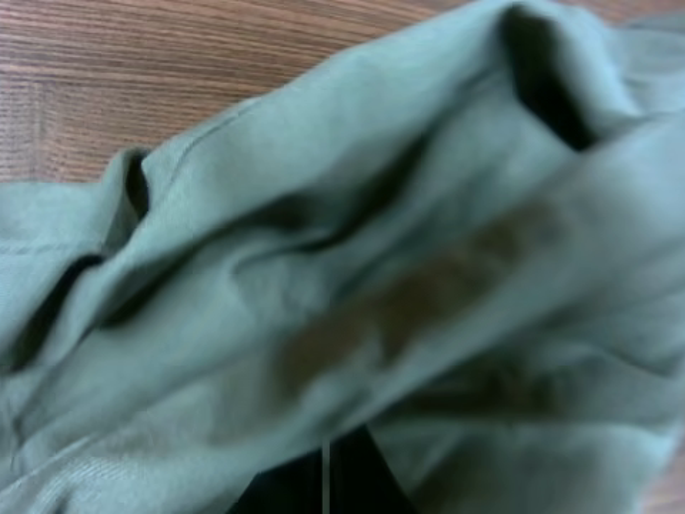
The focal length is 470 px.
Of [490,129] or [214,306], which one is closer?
[214,306]

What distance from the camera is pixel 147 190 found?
145 millimetres

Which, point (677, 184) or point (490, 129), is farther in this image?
point (677, 184)

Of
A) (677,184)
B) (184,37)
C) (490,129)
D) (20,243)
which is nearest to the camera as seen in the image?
(20,243)

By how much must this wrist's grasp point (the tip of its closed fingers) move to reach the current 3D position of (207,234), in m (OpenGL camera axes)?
(-0.040, 0.041, -0.053)

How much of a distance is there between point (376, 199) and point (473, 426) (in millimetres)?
108

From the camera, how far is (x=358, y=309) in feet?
0.588

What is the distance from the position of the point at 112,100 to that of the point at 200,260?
6.4 cm

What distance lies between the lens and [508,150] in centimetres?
20.0

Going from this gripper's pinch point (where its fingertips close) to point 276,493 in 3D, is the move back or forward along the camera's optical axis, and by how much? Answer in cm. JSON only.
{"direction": "back", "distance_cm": 3.6}

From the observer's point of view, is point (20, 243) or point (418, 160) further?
point (418, 160)

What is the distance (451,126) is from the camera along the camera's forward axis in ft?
0.617

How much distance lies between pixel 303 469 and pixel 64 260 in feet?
0.358

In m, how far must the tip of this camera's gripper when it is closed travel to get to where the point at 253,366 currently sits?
0.068

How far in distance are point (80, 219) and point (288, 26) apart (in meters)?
0.107

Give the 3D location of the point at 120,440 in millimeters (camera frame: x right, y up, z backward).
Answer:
(-70, -58, -143)

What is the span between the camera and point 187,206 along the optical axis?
142 millimetres

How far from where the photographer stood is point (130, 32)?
0.519ft

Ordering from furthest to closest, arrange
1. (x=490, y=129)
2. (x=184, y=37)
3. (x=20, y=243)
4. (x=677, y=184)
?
(x=677, y=184) > (x=490, y=129) > (x=184, y=37) > (x=20, y=243)

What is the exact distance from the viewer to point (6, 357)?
138 mm

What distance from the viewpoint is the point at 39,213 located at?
5.41 inches

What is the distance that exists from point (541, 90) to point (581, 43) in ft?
0.079

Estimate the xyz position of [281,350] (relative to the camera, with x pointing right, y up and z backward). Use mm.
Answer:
(-21, -33, -163)

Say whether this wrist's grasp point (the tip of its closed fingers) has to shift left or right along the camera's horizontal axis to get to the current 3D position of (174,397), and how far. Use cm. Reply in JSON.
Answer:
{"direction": "left", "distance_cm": 5.2}

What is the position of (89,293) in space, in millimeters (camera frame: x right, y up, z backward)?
(-78, -11, -140)

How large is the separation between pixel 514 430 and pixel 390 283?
3.68 inches

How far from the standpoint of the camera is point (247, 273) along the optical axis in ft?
0.534
